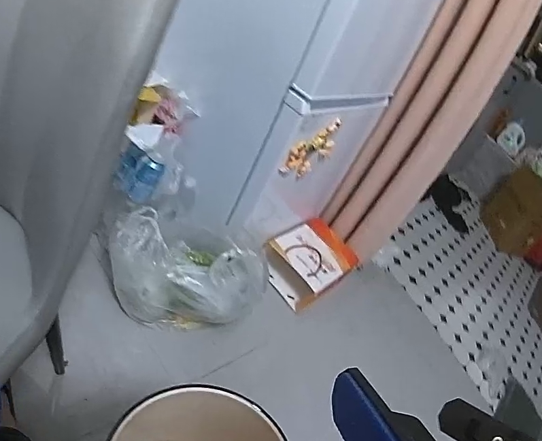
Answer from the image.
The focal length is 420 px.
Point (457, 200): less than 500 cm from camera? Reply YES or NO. YES.
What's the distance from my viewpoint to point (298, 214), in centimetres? 126.4 cm.
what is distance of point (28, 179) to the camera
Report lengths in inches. 18.3 in.
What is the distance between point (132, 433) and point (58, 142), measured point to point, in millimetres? 372 mm.
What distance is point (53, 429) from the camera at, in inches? 27.4 in.
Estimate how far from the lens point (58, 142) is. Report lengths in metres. 0.395 m.
